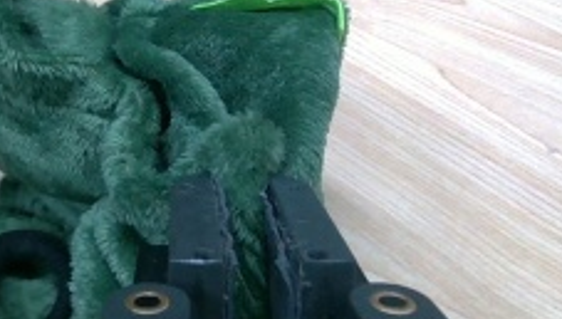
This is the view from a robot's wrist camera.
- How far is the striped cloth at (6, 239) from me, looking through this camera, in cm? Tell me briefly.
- I can't answer that: there isn't a striped cloth in the photo.
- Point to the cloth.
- (28, 75)
